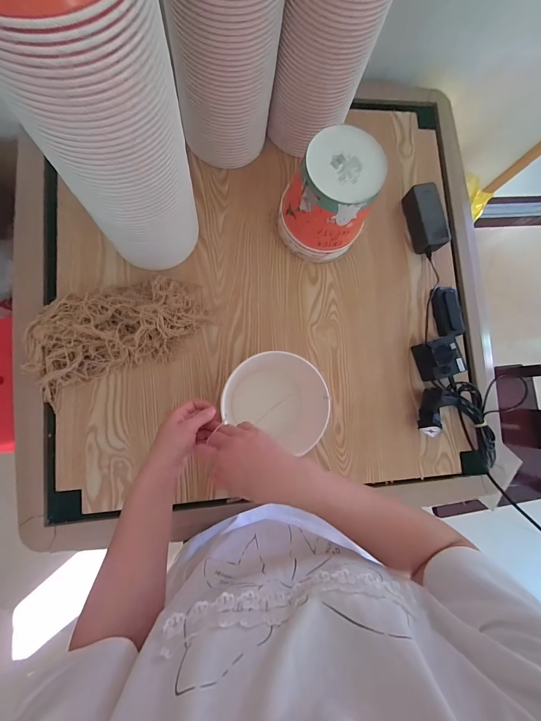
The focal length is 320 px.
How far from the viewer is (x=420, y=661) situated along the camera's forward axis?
217mm

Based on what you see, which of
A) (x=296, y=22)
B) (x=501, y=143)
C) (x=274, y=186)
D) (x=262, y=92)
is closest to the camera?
(x=296, y=22)

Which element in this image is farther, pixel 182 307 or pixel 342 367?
pixel 342 367

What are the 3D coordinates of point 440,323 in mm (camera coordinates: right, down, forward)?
(354, -76, 662)

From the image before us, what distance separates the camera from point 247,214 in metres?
0.642

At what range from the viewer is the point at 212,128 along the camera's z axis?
584 millimetres

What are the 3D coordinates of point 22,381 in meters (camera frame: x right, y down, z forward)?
(-0.431, 0.036, 0.555)

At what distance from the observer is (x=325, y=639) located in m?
0.238

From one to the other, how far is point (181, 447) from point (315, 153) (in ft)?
1.553

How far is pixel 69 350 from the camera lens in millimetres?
530

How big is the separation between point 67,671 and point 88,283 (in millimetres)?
534

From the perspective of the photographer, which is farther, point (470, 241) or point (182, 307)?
point (470, 241)

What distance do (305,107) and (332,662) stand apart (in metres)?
0.769

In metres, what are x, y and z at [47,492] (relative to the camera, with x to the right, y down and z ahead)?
(-0.384, 0.227, 0.550)

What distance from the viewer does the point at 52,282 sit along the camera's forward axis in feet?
1.919

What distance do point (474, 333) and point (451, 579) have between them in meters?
0.536

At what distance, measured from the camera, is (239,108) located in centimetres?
55.7

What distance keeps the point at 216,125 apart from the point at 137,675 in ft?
2.442

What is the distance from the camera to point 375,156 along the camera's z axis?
49.6 centimetres

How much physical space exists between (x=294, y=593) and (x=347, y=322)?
47.5cm

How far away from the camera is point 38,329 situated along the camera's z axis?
1.690 feet

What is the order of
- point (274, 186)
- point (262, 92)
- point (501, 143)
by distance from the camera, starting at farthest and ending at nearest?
1. point (501, 143)
2. point (274, 186)
3. point (262, 92)
